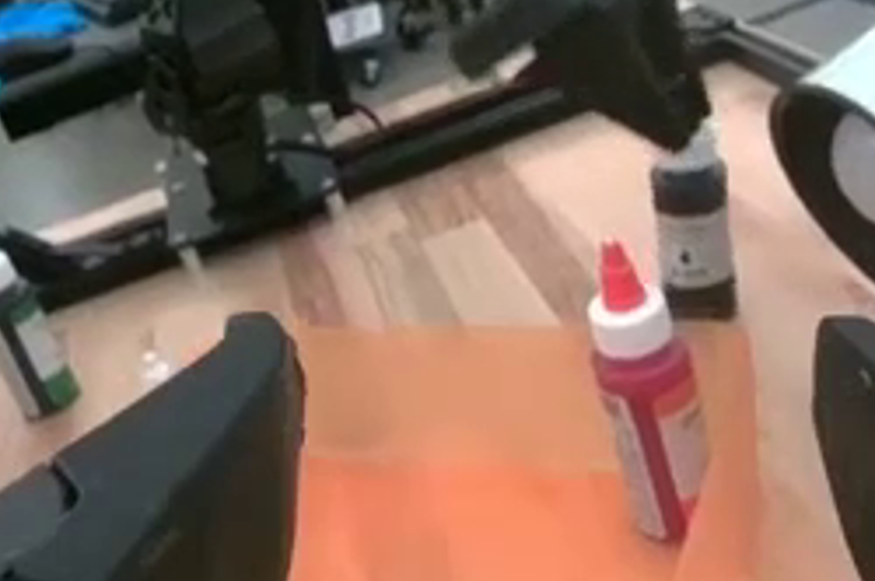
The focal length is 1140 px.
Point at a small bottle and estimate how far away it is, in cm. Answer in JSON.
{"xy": [645, 372], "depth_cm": 39.1}
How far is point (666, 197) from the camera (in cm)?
52.1
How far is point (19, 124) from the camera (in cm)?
120.5
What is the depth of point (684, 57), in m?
0.521
